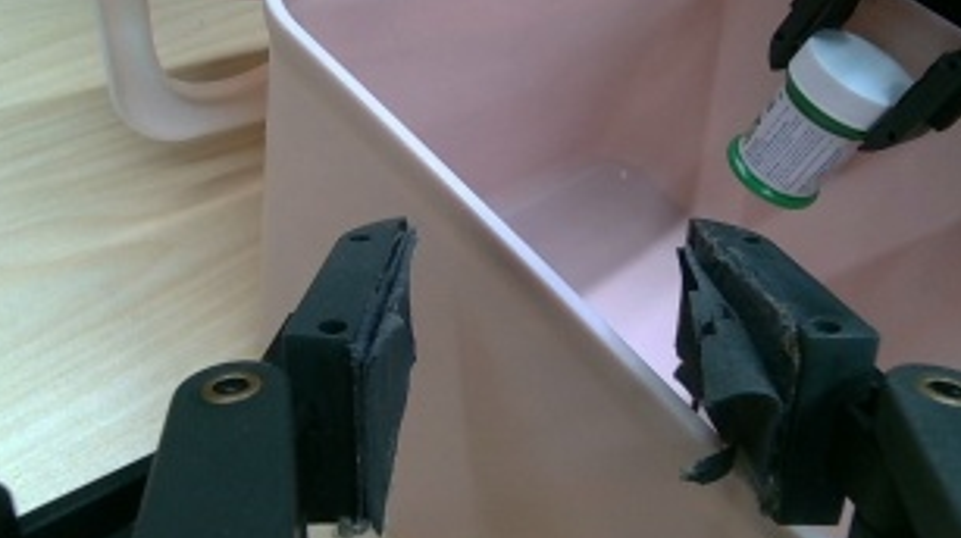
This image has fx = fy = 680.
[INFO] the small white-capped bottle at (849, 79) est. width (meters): 0.032
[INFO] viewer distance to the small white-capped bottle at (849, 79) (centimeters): 22.0
